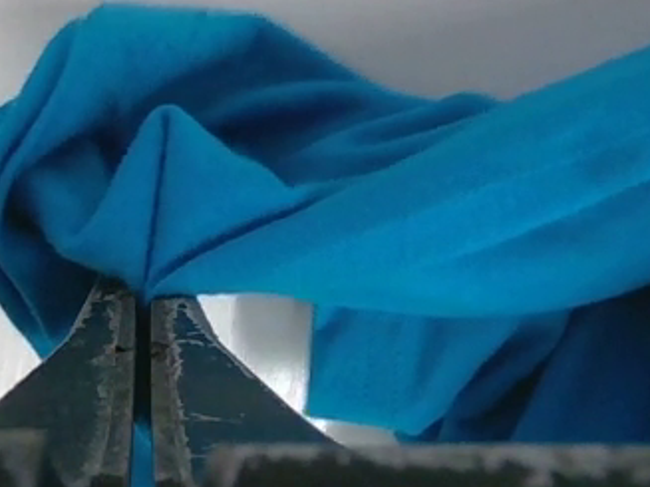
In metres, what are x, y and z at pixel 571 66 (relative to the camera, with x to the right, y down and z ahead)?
(0.067, -0.050, 0.252)

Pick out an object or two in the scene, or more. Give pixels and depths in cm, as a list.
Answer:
- cloth [501, 187]: 17.3 cm

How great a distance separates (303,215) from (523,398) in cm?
8.9

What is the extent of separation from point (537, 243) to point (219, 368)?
106 millimetres

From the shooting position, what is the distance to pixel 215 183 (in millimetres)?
146

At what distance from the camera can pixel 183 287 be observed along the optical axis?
0.448 ft

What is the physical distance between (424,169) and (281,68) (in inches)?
1.92

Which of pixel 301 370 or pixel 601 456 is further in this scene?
pixel 301 370

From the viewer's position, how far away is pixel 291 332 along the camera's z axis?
232 mm

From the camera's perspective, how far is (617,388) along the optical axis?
0.212 m

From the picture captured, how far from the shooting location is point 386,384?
0.208m

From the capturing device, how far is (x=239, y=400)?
0.091 metres

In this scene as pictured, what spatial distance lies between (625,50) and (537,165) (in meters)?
0.098

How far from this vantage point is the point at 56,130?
0.529ft

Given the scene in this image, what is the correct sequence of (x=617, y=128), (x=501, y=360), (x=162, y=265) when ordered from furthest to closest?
(x=501, y=360)
(x=617, y=128)
(x=162, y=265)

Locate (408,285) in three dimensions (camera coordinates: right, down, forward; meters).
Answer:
(0.015, 0.008, 0.172)

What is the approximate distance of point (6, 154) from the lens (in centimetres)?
15.7
